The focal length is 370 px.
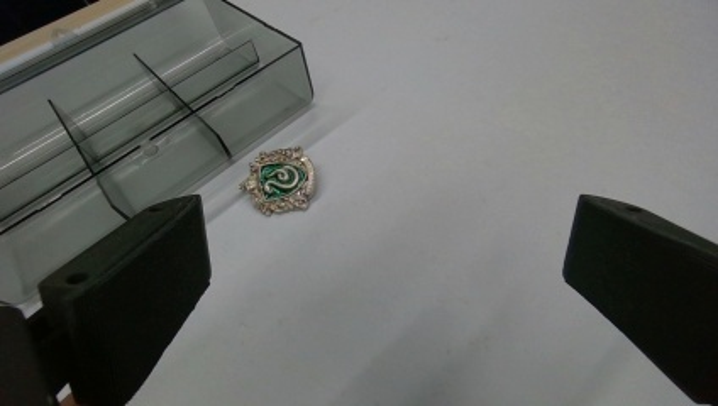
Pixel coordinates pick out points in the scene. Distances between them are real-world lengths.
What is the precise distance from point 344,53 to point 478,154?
124 millimetres

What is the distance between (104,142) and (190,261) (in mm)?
183

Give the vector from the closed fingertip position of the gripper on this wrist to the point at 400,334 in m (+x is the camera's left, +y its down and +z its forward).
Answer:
(-0.007, 0.050, 0.034)

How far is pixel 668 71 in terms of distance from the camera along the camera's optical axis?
0.676 ft

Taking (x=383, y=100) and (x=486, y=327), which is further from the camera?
(x=383, y=100)

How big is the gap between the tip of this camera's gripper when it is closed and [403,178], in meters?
0.079

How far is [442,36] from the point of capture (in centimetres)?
25.0

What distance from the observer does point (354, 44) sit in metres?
0.258

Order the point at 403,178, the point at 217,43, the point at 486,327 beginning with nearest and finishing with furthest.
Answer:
the point at 486,327 → the point at 403,178 → the point at 217,43

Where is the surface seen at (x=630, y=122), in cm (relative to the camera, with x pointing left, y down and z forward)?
(-14.1, -4.2, 18.9)

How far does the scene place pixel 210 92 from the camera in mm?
235

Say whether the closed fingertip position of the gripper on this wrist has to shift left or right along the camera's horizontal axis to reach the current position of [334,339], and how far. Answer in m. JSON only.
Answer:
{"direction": "left", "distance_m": 0.020}

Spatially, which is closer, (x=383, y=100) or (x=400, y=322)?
(x=400, y=322)

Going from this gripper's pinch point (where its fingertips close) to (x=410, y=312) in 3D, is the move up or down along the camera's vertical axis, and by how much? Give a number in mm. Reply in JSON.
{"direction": "down", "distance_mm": 43}

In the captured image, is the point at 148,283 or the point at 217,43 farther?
the point at 217,43

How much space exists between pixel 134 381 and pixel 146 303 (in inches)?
0.53

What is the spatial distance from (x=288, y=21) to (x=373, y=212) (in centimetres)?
19.5

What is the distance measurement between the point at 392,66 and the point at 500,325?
17.1 cm

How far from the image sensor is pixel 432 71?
0.758ft

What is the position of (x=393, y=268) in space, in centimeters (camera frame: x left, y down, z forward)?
(-1.5, 2.8, 16.2)

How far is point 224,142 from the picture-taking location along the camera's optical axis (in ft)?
0.637

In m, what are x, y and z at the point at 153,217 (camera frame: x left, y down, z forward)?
(0.044, 0.003, 0.078)

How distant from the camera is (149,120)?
0.222 meters

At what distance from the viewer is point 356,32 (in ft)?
0.873

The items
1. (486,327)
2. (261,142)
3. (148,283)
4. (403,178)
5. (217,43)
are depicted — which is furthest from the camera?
(217,43)

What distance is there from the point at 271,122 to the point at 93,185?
3.61 inches

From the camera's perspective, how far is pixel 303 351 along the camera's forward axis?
0.147 metres
